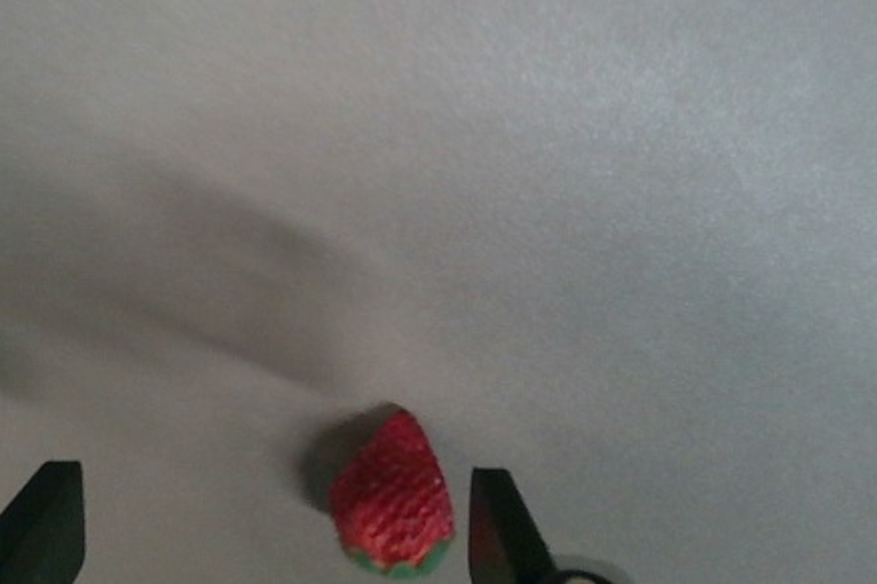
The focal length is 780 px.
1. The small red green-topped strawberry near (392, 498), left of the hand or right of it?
right
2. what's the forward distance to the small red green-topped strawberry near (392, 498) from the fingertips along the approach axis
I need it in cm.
2.2
